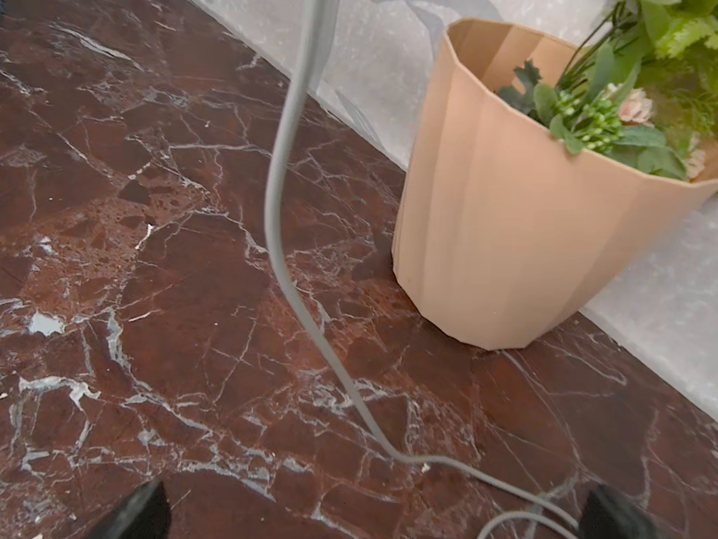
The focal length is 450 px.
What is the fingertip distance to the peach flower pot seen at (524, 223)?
Something like 20.3 centimetres.

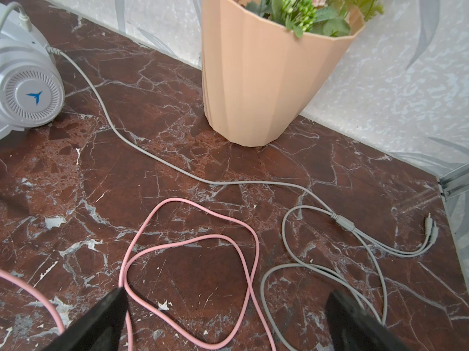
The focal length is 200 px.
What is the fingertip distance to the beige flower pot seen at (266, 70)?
Something like 21.4 centimetres.

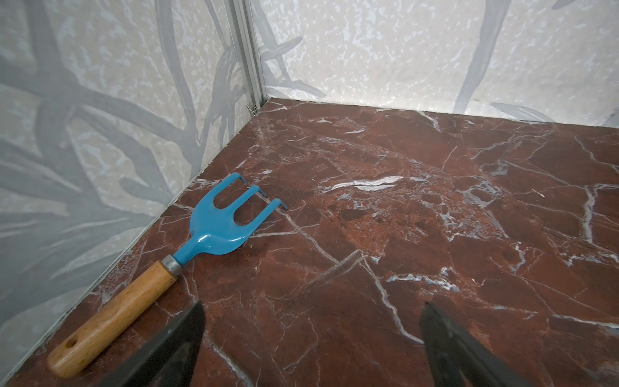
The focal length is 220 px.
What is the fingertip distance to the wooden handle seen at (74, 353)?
Something like 17.1 centimetres.

